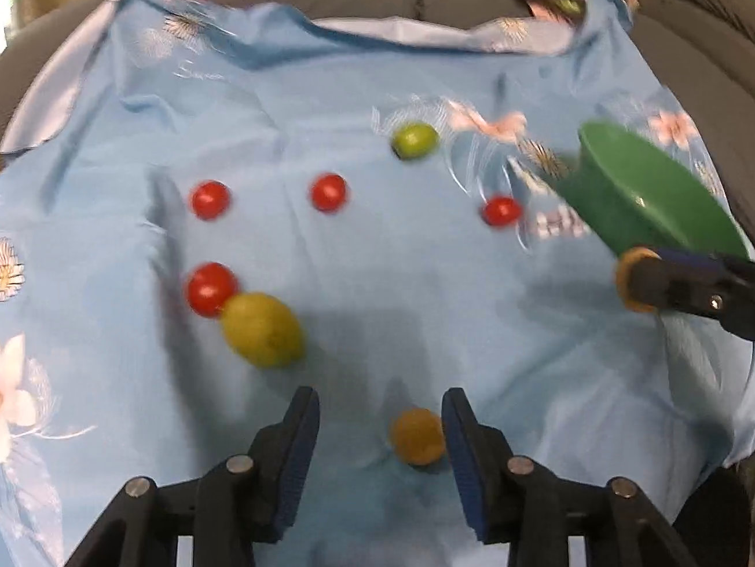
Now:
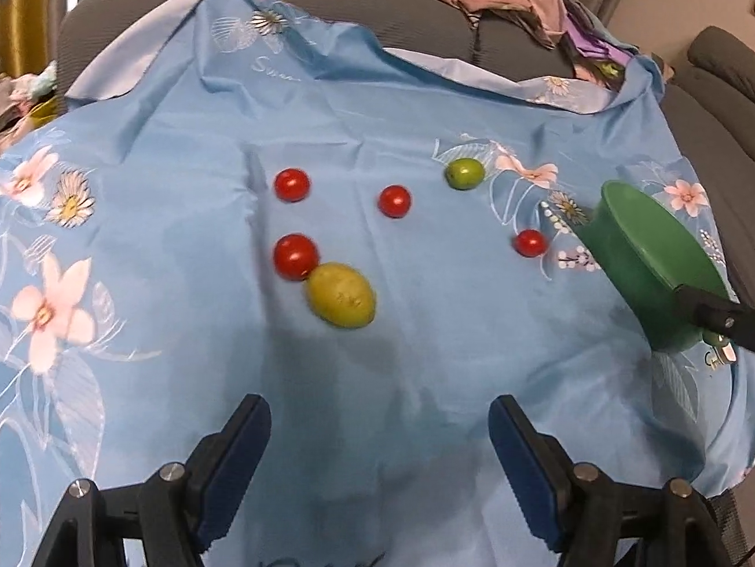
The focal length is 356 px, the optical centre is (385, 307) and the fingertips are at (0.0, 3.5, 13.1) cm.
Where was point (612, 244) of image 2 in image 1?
[601, 198]
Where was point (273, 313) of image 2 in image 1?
[191, 361]
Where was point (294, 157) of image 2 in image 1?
[210, 167]
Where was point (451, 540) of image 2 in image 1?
out of view
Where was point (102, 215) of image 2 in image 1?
[30, 282]
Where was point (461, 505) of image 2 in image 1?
out of view
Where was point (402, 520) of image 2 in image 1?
out of view
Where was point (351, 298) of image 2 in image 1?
[265, 334]
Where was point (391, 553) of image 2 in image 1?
out of view
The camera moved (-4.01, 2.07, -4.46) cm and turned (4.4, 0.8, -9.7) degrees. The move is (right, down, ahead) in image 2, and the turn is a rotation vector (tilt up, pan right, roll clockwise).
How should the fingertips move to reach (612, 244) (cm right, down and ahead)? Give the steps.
Same point in image 1: (601, 198)
Lens distortion: significant, but it mostly cancels in the depth
With the camera's turn undone = (601, 198) rotated by (-4.4, -0.8, 9.7) degrees = (603, 264)
Parallax in y = 264 − 244 = 20 px
Pixels from centre = 264 − 307 = -43 px
Depth = (focal length × move down − pixels from centre × move ahead) / parallax = (356 × 2.07 − (-43) × (-4.46)) / 20 = (736.92 − 191.78) / 20 = 545.14 / 20 = 27.3 cm
Right of the camera ≈ 20.7 cm
Down from the camera ≈ -5.7 cm
From the fingertips = (right, down, depth) − fingertips = (20.7, -5.7, 27.3) − (0.0, 3.5, 13.1) = (20.7, -9.2, 14.2) cm
Would the fingertips close on that exact spot? no
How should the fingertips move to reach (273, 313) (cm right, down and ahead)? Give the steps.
Same point in image 1: (191, 361)
Lens distortion: too large to triangulate
Depth by eye ≈ 19.6 cm
Right of the camera ≈ -6.4 cm
Down from the camera ≈ 0.3 cm
From the fingertips = (right, down, depth) − fingertips = (-6.4, 0.3, 19.6) − (0.0, 3.5, 13.1) = (-6.4, -3.2, 6.5) cm
Would the fingertips close on that exact spot? no
